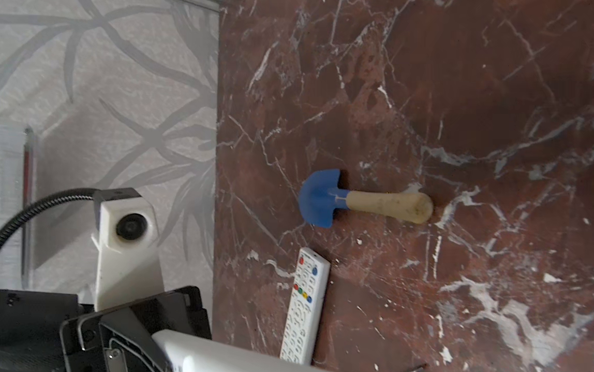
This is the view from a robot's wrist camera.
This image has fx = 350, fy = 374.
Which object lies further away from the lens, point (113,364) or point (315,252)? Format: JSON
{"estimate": "point (315,252)"}
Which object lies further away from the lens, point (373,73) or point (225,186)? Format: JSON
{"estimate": "point (225,186)"}
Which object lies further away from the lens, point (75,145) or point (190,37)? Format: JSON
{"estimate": "point (190,37)"}
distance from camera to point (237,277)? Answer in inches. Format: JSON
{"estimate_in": 25.1}
